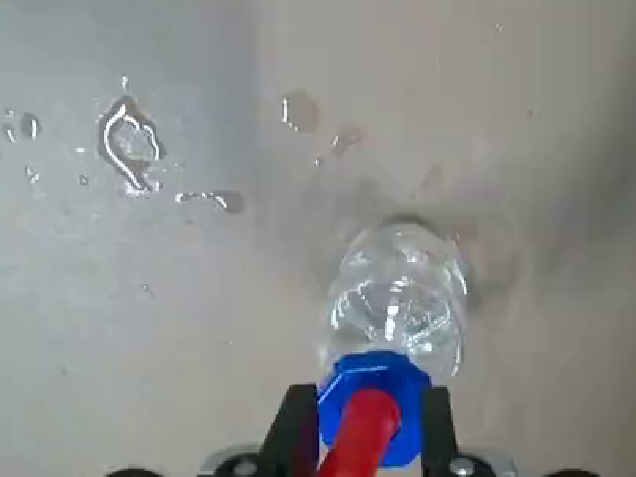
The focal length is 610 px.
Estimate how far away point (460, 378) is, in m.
0.290
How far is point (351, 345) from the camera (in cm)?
20.1
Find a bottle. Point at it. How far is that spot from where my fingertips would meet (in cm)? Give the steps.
Where the fingertips would meet: pixel (371, 416), depth ≈ 15.6 cm
Bottle: pixel (393, 329), depth ≈ 20.0 cm
Forward = object depth - fingertip depth = 20.0 - 15.6 = 4.4 cm
Right of the fingertips ≈ 0.5 cm
Down from the fingertips ≈ -1.3 cm
Straight-line distance = sqrt(forward^2 + right^2 + down^2) = sqrt(4.4^2 + 0.5^2 + (-1.3)^2) = 4.6 cm
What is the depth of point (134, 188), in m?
0.278
